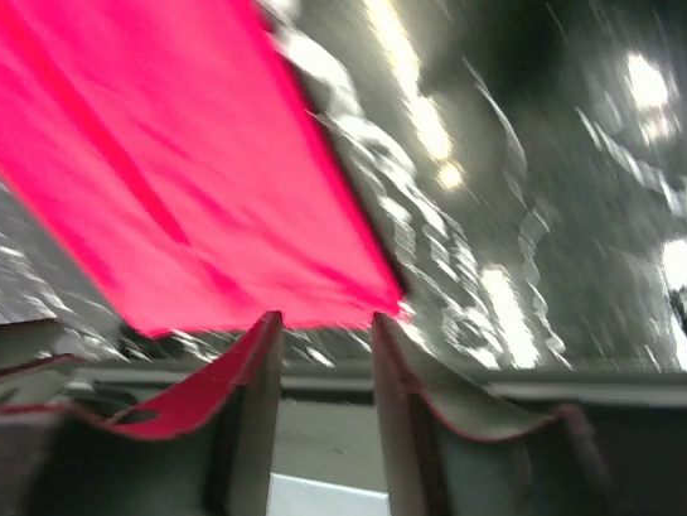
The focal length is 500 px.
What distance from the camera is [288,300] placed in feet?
0.899

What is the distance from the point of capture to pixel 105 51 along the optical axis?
20.5 cm

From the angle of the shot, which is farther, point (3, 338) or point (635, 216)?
point (3, 338)

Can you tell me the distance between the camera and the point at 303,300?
0.883ft

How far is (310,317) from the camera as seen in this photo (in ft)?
0.908

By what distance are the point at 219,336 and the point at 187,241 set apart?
0.094 meters

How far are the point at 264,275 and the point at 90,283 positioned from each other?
0.178m

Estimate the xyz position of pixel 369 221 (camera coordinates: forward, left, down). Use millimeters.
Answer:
(222, -12, -16)

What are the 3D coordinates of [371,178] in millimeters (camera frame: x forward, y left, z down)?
(206, -11, -33)

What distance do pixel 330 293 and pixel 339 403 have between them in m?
0.121

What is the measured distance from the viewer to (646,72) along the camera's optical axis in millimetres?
143

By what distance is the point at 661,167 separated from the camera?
159 mm

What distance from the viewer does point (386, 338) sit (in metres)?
0.122

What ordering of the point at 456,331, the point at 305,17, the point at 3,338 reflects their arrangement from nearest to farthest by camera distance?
the point at 305,17
the point at 456,331
the point at 3,338

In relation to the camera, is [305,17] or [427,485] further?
[305,17]

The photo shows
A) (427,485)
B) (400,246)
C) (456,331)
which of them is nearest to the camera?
(427,485)

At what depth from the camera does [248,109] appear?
0.662ft

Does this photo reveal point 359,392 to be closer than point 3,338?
No

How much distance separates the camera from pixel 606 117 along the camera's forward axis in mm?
156

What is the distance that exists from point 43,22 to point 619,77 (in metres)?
0.225

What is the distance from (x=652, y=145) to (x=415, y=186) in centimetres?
8.1

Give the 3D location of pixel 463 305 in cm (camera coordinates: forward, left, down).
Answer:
(23.4, -5.6, 2.3)

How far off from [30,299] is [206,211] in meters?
0.282
